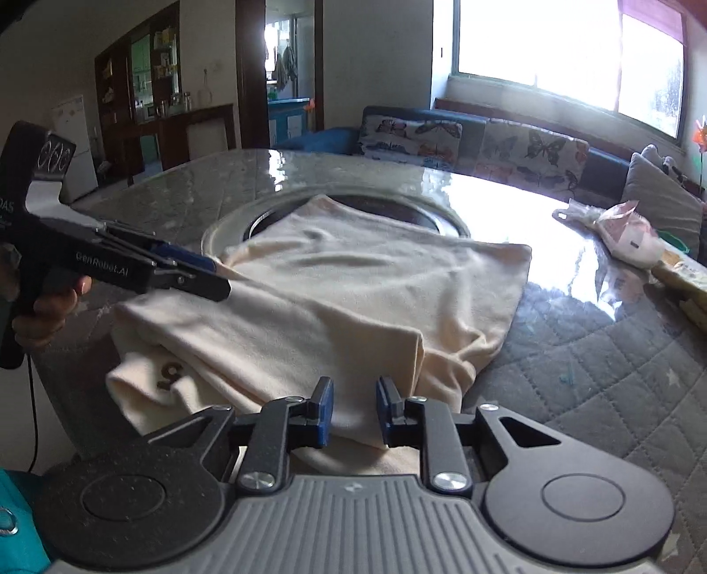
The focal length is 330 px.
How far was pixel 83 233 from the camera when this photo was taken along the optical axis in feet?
0.454

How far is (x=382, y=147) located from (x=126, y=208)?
1612mm

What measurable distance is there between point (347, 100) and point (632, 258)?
219.8 cm

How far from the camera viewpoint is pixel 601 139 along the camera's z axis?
159.5 centimetres

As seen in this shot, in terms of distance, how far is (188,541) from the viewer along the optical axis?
3.7cm

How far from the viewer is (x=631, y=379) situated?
0.188 metres

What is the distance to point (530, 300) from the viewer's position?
27.0 centimetres

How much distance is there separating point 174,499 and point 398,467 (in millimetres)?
111

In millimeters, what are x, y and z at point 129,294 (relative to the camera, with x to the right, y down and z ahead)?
(-227, -11, 278)

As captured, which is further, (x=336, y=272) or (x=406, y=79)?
(x=406, y=79)

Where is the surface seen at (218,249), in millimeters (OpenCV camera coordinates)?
(-153, -63, 347)

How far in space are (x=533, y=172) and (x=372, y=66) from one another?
4.133ft

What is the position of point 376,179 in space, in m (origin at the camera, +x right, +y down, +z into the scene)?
(0.042, -0.225, 0.555)

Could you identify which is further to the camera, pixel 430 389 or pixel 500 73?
pixel 500 73

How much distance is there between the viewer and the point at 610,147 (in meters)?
1.575

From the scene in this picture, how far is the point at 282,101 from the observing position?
9.985ft

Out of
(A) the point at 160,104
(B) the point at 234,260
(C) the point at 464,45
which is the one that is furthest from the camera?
(A) the point at 160,104

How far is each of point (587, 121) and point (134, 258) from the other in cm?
282.4

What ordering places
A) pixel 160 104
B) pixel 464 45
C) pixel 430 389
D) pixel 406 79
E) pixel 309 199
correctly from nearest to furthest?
1. pixel 430 389
2. pixel 309 199
3. pixel 406 79
4. pixel 464 45
5. pixel 160 104

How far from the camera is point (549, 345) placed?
0.733ft

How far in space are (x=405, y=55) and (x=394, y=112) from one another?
0.435 m

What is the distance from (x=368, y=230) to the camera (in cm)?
37.7

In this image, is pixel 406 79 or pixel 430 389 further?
pixel 406 79
